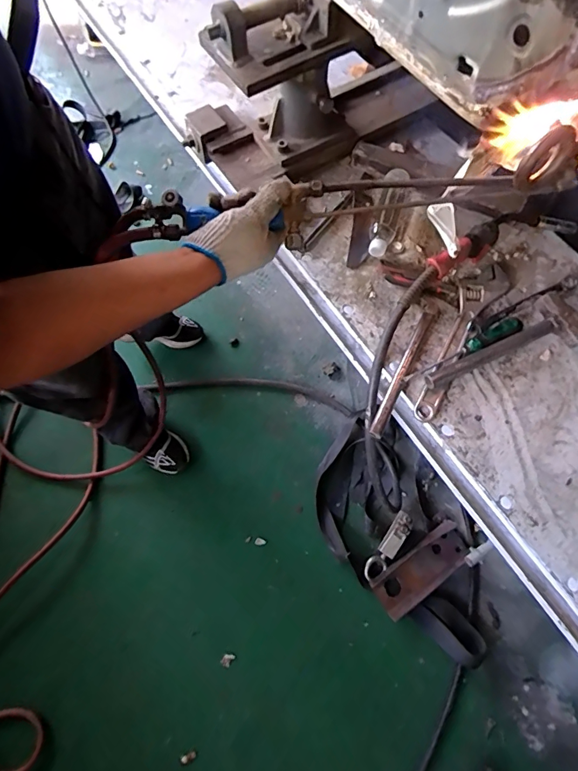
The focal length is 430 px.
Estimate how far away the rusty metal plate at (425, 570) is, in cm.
114.5
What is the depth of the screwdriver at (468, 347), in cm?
78.8
